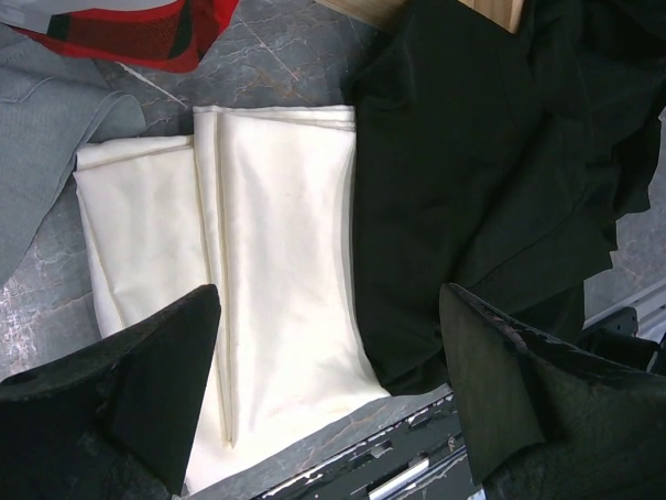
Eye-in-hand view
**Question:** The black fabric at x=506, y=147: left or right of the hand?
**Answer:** Pretty sure it's right.

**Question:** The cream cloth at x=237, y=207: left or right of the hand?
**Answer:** Pretty sure it's left.

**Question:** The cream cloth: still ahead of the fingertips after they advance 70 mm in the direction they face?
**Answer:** yep

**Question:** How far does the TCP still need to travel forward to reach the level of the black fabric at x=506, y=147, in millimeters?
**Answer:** About 219 mm, forward only.

